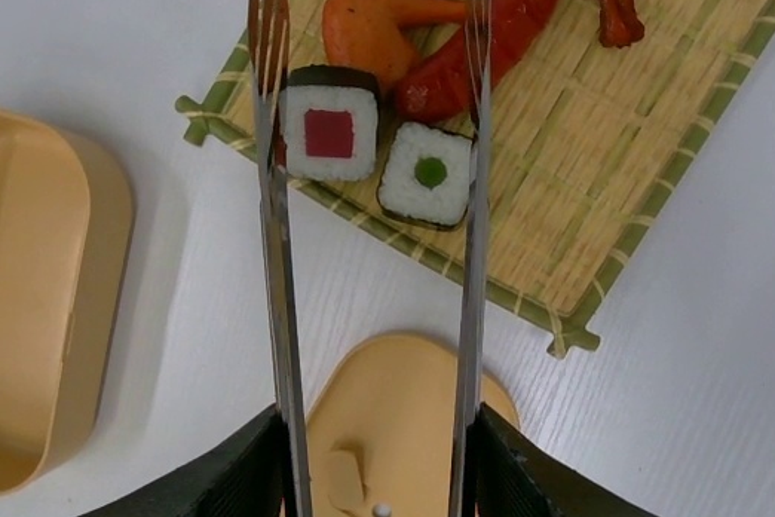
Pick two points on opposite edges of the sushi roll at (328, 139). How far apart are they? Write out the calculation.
Actual size ≈ 4.7 cm
Opposite edges: (326, 180), (332, 68)
Apparent size = √((332 - 326)² + (180 - 68)²) = 112 px
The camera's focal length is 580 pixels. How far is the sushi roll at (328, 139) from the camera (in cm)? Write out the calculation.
Distance = focal length · actual size / apparent size = 580 · 4.7 / 112 = 24.3 cm
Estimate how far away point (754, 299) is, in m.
0.273
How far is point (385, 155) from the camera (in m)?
0.277
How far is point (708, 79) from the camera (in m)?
0.256
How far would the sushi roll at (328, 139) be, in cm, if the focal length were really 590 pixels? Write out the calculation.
Distance = focal length · actual size / apparent size = 590 · 4.7 / 112 = 24.8 cm
